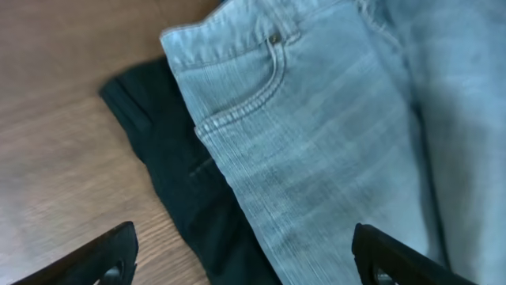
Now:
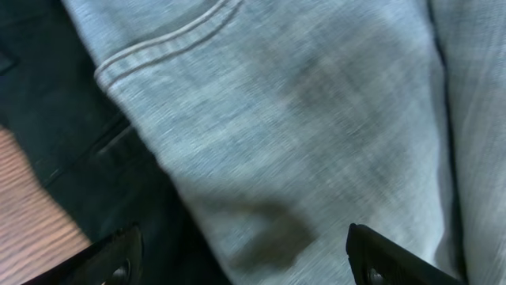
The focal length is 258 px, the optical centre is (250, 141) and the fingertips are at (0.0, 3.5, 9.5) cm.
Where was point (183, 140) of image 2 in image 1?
[241, 169]
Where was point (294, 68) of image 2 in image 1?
[310, 126]
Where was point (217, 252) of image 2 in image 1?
[260, 238]
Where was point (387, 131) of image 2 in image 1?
[372, 167]
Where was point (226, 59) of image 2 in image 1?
[268, 121]
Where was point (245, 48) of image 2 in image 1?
[279, 114]
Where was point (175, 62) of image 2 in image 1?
[239, 123]
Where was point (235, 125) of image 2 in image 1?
[273, 160]
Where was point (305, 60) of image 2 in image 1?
[317, 121]
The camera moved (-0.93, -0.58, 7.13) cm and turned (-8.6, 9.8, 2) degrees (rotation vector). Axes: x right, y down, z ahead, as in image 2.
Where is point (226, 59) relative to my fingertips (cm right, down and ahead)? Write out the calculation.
Same point in image 1: (268, 121)
Lens distortion: small
Without the rotation = (268, 121) rotated by (8.6, -9.8, -2) degrees = (222, 81)
Disparity in y = 81 − 59 = 22 px
Pixels from centre = 81 − 141 = -60 px
Depth = (focal length × move down − pixels from centre × move ahead) ÷ disparity = (258 × (-0.58) − (-60) × 7.13) ÷ 22 = (-149.64 − (-427.8)) ÷ 22 = 278.16 ÷ 22 = 12.6 cm
Right of the camera = (x − centre x) × depth ÷ focal length = (226 − 250) × 12.6 ÷ 258 = -1.2 cm
Down from the camera = (y − centre y) × depth ÷ focal length = (59 − 141) × 12.6 ÷ 258 = -4.0 cm
Offset = (right, down, depth) − fingertips = (-1.2, -4.0, 12.6) − (0.0, 3.5, 9.5) = (-1.2, -7.5, 3.1) cm
Between the fingers? no
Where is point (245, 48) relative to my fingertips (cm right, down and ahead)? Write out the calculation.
Same point in image 1: (279, 114)
Lens distortion: small
Without the rotation = (279, 114) rotated by (8.6, -9.8, -2) degrees = (233, 74)
Disparity in y = 74 − 48 = 26 px
Pixels from centre = 74 − 141 = -67 px
Depth = (focal length × move down − pixels from centre × move ahead) ÷ disparity = (258 × (-0.58) − (-67) × 7.13) ÷ 26 = (-149.64 − (-477.71)) ÷ 26 = 328.07 ÷ 26 = 12.6 cm
Right of the camera = (x − centre x) × depth ÷ focal length = (245 − 250) × 12.6 ÷ 258 = -0.2 cm
Down from the camera = (y − centre y) × depth ÷ focal length = (48 − 141) × 12.6 ÷ 258 = -4.5 cm
Offset = (right, down, depth) − fingertips = (-0.2, -4.5, 12.6) − (0.0, 3.5, 9.5) = (-0.2, -8.0, 3.1) cm
Between the fingers? no
